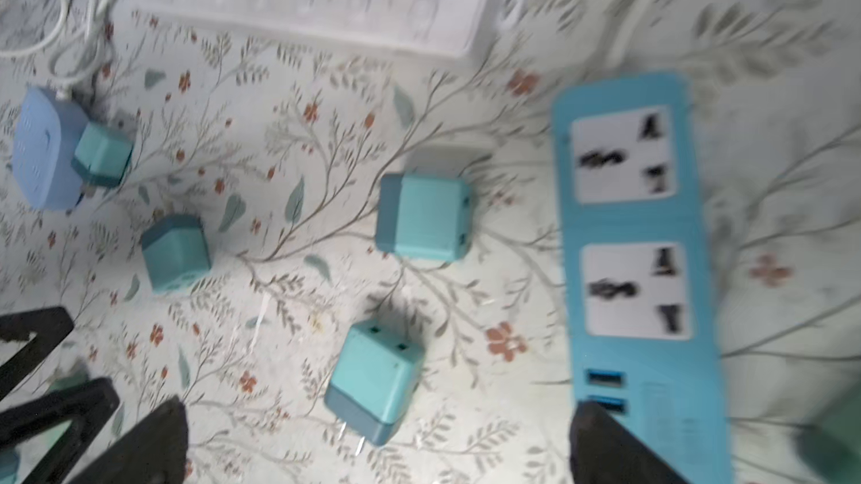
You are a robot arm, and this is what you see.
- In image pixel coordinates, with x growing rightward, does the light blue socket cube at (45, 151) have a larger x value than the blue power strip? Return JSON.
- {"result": "no"}
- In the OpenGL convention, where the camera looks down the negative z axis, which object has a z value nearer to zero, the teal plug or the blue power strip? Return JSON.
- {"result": "the blue power strip"}
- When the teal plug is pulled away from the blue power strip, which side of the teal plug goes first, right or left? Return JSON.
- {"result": "left"}
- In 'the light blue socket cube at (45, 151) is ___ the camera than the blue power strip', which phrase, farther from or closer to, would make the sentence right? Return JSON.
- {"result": "farther from"}
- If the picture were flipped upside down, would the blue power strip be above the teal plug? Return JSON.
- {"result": "yes"}
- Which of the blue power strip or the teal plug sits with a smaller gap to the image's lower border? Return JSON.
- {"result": "the blue power strip"}
